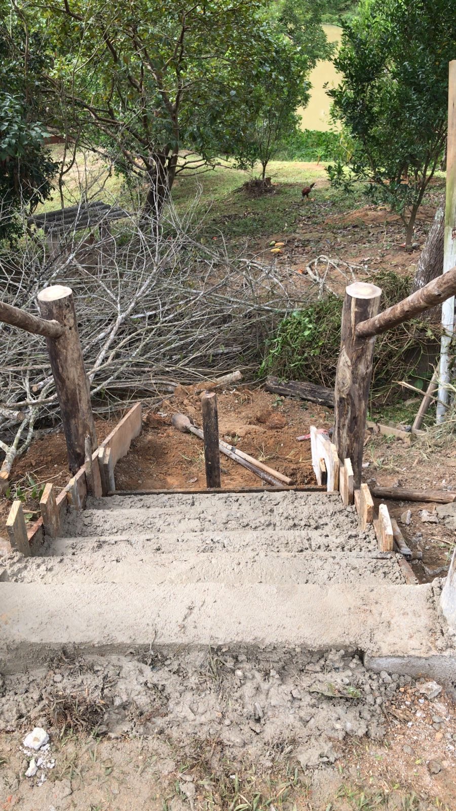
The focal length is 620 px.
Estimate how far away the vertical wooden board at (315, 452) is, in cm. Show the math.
Edges: (313, 425), (317, 485)
Actual size ≈ 40.0 cm
Size in the image = √((317 − 313)² + (485 − 425)²) = 60 px
Depth = focal length × actual size ÷ size in the image = 620 × 40.0 ÷ 60 = 413.3 cm
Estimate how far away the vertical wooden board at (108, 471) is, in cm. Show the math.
Edges: (107, 447), (110, 494)
Actual size ≈ 28.4 cm
Size in the image = √((110 − 107)² + (494 − 447)²) = 47 px
Depth = focal length × actual size ÷ size in the image = 620 × 28.4 ÷ 47 = 374.6 cm
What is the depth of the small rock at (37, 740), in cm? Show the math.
Edges: (25, 748), (46, 731)
Actual size ≈ 7.9 cm
Size in the image = √((46 − 25)² + (748 − 731)²) = 27 px
Depth = focal length × actual size ÷ size in the image = 620 × 7.9 ÷ 27 = 181.4 cm
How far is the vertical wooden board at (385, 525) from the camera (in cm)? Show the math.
Edges: (380, 504), (388, 552)
Actual size ≈ 20.4 cm
Size in the image = √((388 − 380)² + (552 − 504)²) = 49 px
Depth = focal length × actual size ÷ size in the image = 620 × 20.4 ÷ 49 = 258.1 cm
